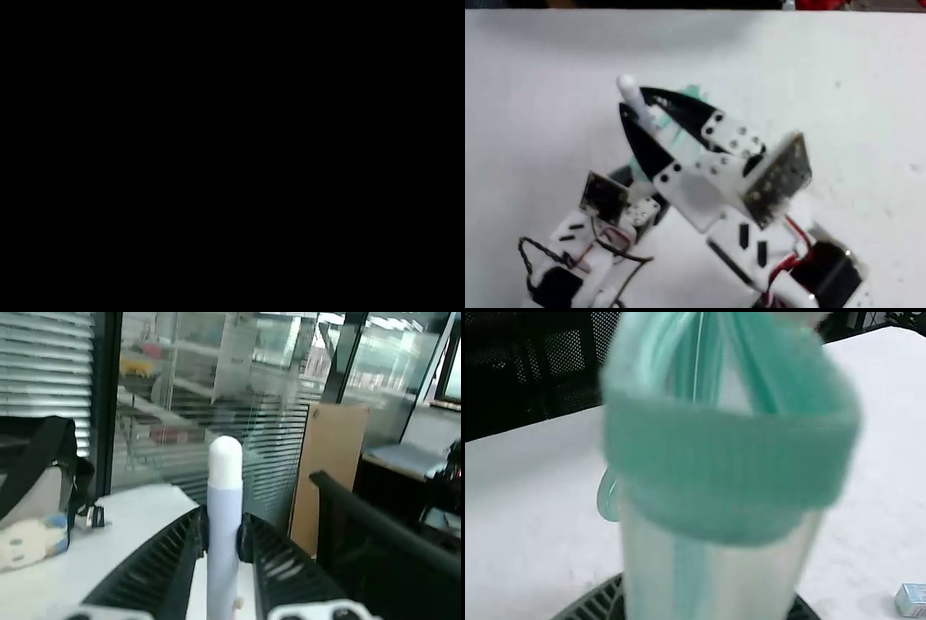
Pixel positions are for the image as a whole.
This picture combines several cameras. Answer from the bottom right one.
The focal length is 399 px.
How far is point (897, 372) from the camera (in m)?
0.51
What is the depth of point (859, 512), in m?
0.33
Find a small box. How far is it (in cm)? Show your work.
Location: (918, 599)
Opposite edges: (919, 584), (919, 617)
Size in pixels = 617 − 584 = 33 px
Physical size ≈ 2.1 cm
Depth = focal length × physical size / size in pixels = 399 × 2.1 / 33 = 25.4 cm
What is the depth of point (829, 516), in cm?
32.4
